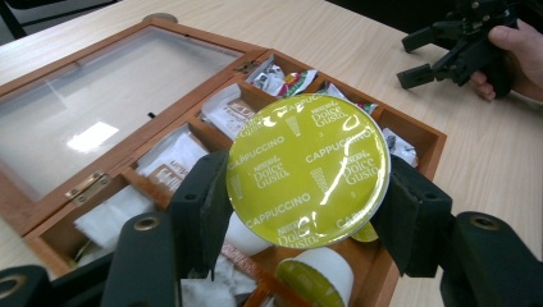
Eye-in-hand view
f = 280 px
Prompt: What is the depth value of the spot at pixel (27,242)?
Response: It's 15.9 cm away.

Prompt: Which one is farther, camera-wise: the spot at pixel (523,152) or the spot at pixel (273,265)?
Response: My answer is the spot at pixel (523,152).

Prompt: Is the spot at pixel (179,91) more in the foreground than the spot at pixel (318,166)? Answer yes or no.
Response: No

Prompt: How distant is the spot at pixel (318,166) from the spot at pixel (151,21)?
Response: About 38.3 cm apart.

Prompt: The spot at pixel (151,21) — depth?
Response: Around 37.1 cm.

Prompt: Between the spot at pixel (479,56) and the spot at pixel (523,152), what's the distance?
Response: Estimated: 12.2 cm.

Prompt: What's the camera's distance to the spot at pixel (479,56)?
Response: Roughly 31.6 cm.

